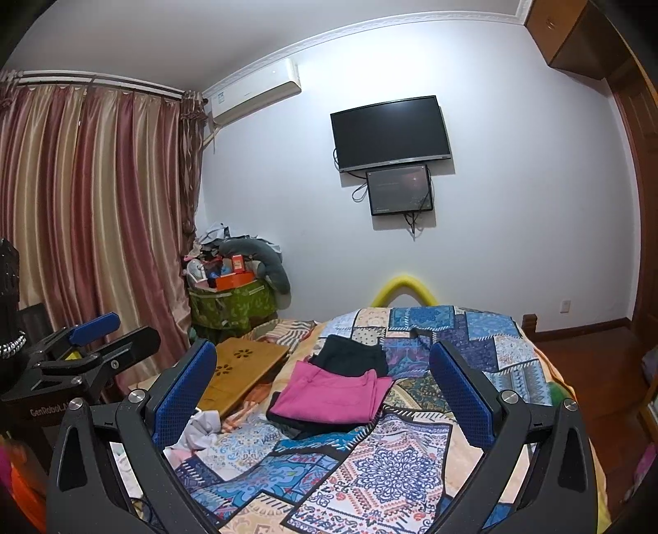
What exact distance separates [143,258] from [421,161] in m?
1.980

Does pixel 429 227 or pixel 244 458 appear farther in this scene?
pixel 429 227

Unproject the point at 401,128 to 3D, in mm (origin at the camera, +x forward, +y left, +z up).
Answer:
(1345, -496, 901)

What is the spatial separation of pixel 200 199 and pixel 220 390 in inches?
77.32

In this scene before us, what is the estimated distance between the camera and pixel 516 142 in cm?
110.4

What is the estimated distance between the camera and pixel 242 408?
0.691m

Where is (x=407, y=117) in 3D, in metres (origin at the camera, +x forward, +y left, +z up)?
(1.311, -0.540, 0.975)

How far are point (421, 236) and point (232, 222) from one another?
1532 millimetres

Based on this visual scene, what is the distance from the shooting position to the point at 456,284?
1487 mm

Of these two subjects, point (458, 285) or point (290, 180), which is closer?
point (458, 285)

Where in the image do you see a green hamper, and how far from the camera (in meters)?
(232, 306), 1.653 meters

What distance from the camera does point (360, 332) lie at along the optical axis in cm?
90.1

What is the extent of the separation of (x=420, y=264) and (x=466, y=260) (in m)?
0.309

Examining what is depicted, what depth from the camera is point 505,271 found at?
52.42 inches

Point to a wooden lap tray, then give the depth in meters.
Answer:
(243, 369), 0.851 meters

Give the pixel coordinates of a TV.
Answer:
(391, 134)

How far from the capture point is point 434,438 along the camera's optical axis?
1.209 feet

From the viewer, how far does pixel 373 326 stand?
915mm

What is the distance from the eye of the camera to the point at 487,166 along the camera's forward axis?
124.0 centimetres

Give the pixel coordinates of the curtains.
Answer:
(90, 214)

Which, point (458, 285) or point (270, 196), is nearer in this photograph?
point (458, 285)
